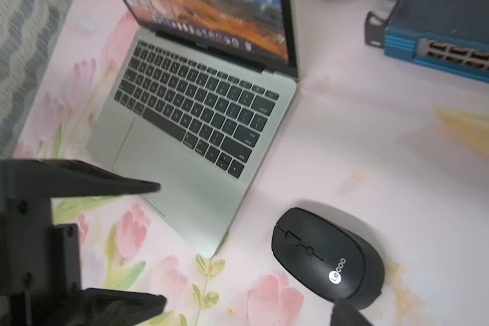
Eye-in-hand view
Prompt: How far must the jaws travel forward to reach the level of the laptop? Answer in inches.
Response: 11.4 inches

Prompt: How far must the jaws travel forward to reach the level of the black mouse? Answer in inches.
Response: 4.3 inches

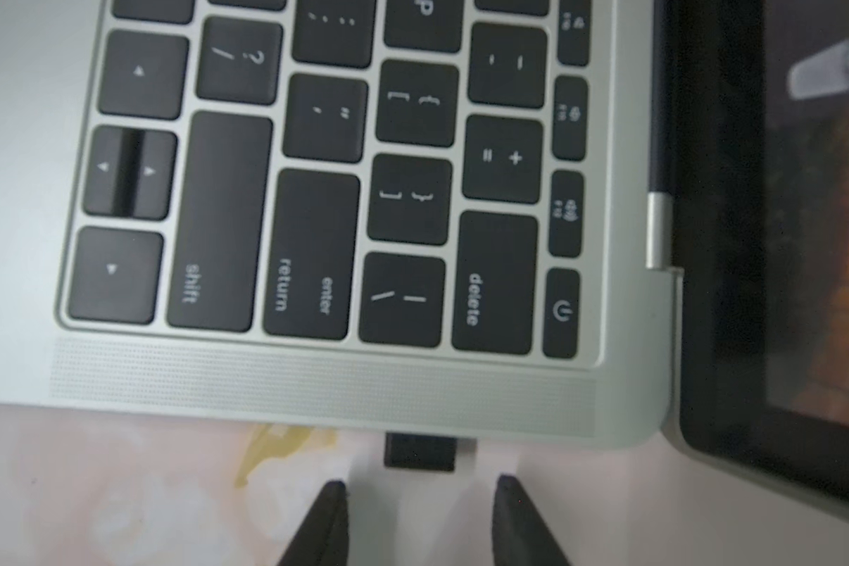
Prompt: How far must the jaws travel forward to reach the level of the laptop at (x=402, y=127)? Answer in inches.
Response: 1.4 inches

